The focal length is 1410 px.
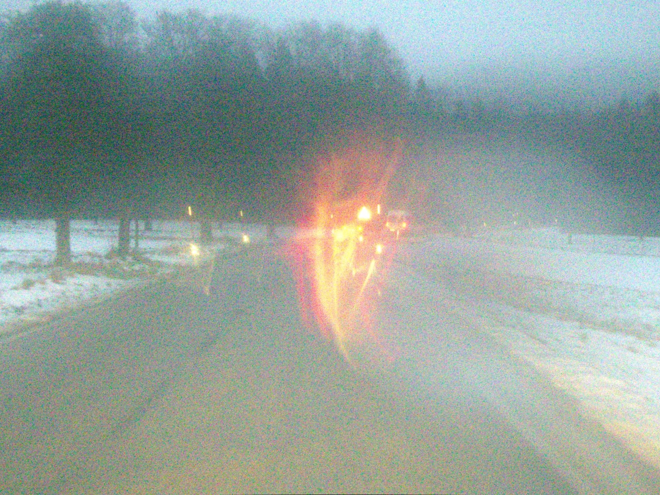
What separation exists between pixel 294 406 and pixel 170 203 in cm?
3992

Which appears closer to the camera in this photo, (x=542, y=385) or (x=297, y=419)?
(x=297, y=419)

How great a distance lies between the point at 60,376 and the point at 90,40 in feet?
95.2

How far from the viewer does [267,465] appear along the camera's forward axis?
354 inches

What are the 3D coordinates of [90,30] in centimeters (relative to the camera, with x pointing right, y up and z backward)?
(-694, 626, -4105)

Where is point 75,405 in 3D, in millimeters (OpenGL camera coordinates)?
(-2158, -1332, -12003)

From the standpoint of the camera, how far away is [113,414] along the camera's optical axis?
448 inches

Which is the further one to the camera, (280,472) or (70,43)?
(70,43)

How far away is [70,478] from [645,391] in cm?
684

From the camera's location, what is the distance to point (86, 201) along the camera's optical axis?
1589 inches

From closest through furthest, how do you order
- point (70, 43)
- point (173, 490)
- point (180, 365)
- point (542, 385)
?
point (173, 490) < point (542, 385) < point (180, 365) < point (70, 43)

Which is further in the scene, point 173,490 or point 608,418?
point 608,418

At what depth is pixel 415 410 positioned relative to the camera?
1184cm

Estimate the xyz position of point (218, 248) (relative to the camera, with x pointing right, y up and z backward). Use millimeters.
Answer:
(-4151, -39, -52321)

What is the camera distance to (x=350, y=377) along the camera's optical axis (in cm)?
1414

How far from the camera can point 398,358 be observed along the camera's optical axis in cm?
1632

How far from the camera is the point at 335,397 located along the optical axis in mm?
12624

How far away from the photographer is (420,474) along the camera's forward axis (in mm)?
8799

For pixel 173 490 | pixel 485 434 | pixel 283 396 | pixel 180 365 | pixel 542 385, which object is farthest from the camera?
pixel 180 365

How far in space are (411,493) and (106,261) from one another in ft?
121

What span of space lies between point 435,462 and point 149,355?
749cm

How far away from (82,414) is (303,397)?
1.99 m

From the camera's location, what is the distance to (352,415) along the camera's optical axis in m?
11.5
